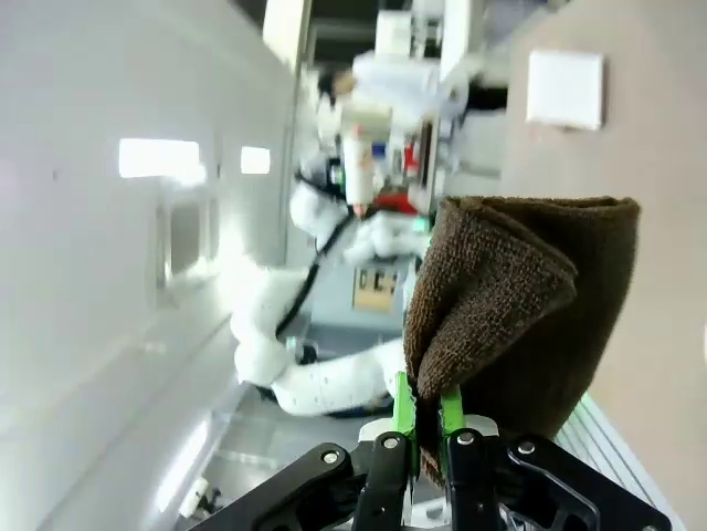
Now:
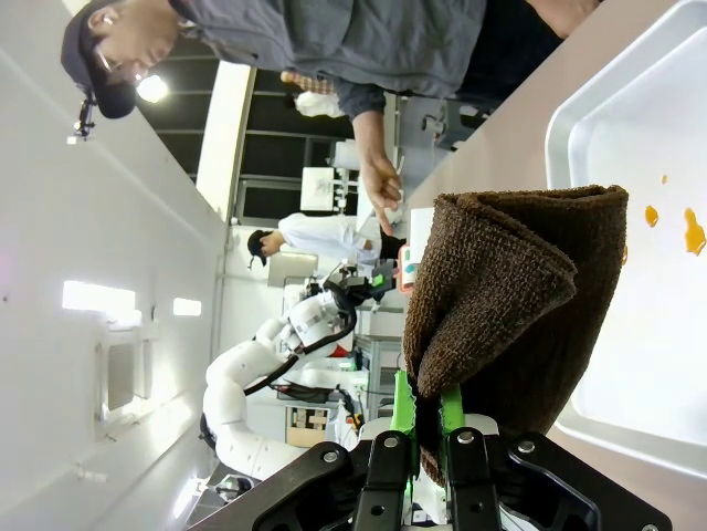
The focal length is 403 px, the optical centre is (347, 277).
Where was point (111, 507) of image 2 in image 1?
[173, 372]
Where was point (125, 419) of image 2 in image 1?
[189, 283]
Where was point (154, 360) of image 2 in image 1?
[220, 219]
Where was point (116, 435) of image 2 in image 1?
[179, 301]
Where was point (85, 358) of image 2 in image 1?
[146, 224]
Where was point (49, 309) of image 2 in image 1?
[104, 175]
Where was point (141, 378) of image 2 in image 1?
[207, 239]
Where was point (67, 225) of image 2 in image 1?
[120, 90]
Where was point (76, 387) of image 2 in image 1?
[137, 255]
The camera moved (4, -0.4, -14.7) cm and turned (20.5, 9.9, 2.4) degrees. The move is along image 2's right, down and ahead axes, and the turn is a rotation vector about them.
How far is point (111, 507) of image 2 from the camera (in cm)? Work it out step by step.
Match in image 1: (173, 372)
Lens distortion: too large to triangulate
Depth by eye ≈ 221.5 cm
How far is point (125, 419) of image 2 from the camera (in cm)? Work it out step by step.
Match in image 1: (189, 283)
Lens distortion: too large to triangulate
Depth by eye ≈ 267.6 cm
